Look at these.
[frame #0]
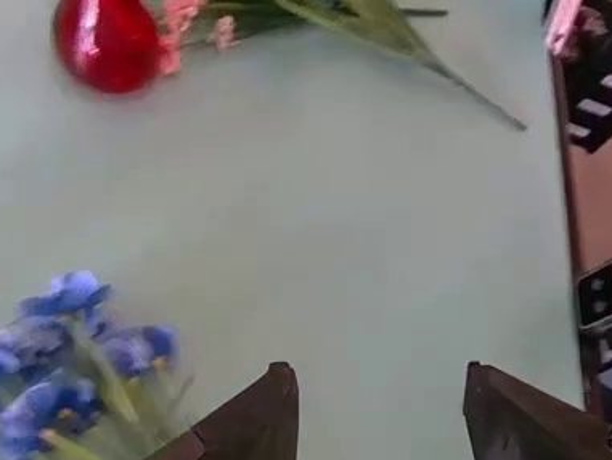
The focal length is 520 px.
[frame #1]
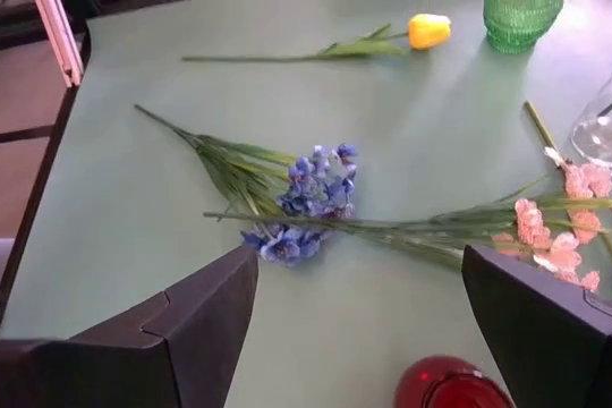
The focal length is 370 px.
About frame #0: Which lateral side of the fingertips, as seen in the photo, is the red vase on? Left.
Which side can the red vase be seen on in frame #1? Right.
